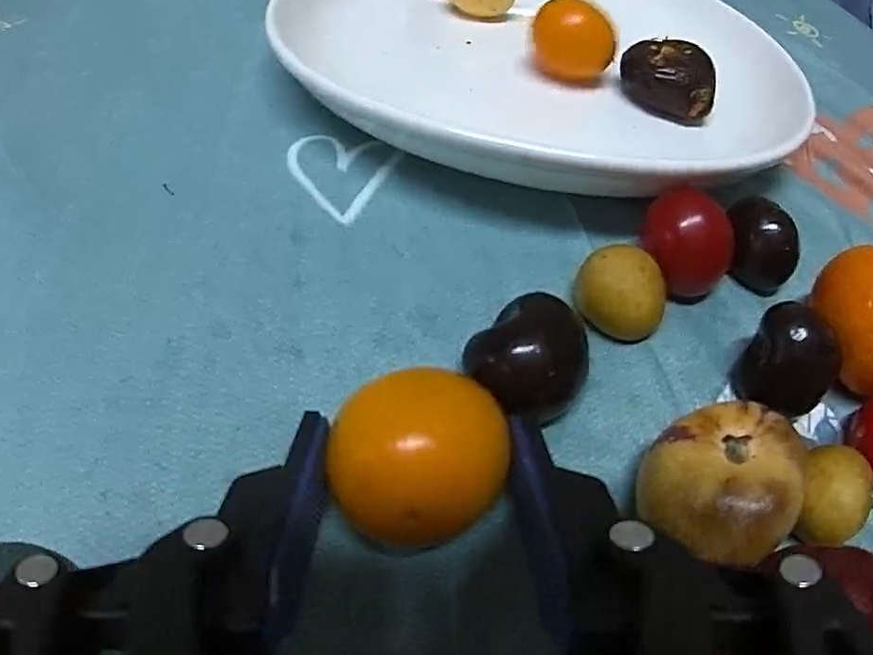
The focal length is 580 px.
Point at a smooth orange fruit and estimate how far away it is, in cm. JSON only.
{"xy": [419, 455], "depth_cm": 9.9}
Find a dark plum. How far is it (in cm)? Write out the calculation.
Position in the image: (530, 352)
Edges: (494, 319), (576, 394)
Size in the image = sqrt((576 - 494)^2 + (394 - 319)^2) = 111 px
Real size: about 2.7 cm
Distance = focal length * real size / size in the image = 580 * 2.7 / 111 = 14.1 cm
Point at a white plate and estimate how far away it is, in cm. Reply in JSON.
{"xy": [379, 58], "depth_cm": 25.2}
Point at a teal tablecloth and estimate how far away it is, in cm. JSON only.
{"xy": [59, 265], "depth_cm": 16.6}
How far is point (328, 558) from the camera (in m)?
0.114
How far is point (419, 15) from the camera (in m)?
0.286
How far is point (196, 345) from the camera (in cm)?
15.0
